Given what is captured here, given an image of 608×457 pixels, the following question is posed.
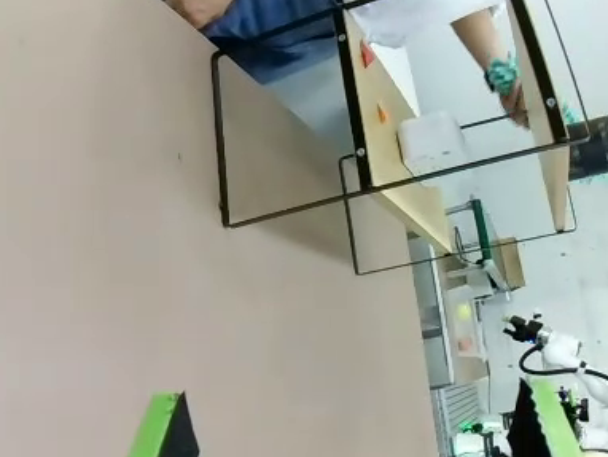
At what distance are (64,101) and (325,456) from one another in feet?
1.669

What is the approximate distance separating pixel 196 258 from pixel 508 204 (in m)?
2.788

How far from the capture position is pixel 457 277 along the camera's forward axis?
245.3 centimetres

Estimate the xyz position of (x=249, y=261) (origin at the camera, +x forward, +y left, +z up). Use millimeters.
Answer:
(615, 59, -36)

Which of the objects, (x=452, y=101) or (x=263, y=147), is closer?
(x=263, y=147)

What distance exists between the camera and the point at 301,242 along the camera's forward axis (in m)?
0.754

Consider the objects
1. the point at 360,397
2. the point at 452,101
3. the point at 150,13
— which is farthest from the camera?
the point at 452,101

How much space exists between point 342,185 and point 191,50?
1.428 feet

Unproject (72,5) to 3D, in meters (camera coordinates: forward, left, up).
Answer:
(0.426, 0.191, 0.184)

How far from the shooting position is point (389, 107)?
0.652 meters

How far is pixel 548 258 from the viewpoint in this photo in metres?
3.141

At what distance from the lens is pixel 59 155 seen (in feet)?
1.270

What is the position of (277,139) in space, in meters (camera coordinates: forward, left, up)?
(0.757, 0.035, 0.118)

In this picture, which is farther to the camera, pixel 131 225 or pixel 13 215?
pixel 131 225

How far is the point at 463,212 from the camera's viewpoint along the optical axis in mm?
2616

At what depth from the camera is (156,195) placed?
48.5cm

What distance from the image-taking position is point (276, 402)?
59.5cm

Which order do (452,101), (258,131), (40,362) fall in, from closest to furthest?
(40,362) < (258,131) < (452,101)

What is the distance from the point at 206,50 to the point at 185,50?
1.75 inches

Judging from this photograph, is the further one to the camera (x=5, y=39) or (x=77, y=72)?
(x=77, y=72)

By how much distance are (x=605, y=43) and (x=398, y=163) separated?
2.106 m

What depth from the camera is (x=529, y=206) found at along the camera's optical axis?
2992 mm

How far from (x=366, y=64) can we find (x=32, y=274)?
41.2 cm
